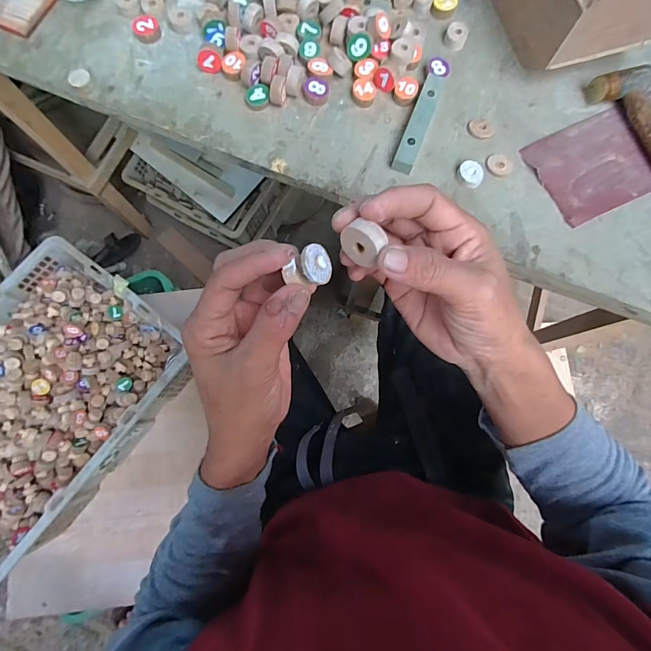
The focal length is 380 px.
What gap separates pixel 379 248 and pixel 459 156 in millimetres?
253

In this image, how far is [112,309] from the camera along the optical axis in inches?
26.27

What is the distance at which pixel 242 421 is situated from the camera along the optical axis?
22.5 centimetres

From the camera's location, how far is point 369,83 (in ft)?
1.278

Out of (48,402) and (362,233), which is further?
(48,402)

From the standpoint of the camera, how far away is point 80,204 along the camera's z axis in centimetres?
117.0

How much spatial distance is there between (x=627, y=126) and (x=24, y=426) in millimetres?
923

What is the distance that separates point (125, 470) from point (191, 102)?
69.1 cm

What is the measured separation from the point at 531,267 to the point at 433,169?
0.453 feet

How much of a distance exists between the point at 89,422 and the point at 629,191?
806 mm

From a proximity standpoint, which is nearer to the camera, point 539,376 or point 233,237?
point 539,376

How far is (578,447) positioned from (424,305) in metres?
0.174

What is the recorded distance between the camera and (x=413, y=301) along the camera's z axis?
0.266m

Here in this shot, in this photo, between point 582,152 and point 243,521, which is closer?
point 243,521

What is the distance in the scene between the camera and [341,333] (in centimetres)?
113.0

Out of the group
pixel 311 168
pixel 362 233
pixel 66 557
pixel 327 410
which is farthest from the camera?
pixel 66 557

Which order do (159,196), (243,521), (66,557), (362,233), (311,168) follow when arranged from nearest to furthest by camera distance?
(362,233)
(243,521)
(311,168)
(66,557)
(159,196)

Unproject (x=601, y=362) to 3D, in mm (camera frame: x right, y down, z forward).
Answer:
(844, 114, 1150)

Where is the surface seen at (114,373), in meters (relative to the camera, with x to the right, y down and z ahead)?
(-0.368, 0.084, 0.655)

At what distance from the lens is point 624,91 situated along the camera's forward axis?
1.262ft

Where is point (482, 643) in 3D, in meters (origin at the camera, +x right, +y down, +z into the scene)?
(0.073, 0.148, 0.175)

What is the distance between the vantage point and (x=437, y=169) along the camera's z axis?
1.267 feet

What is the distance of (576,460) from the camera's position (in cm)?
30.0
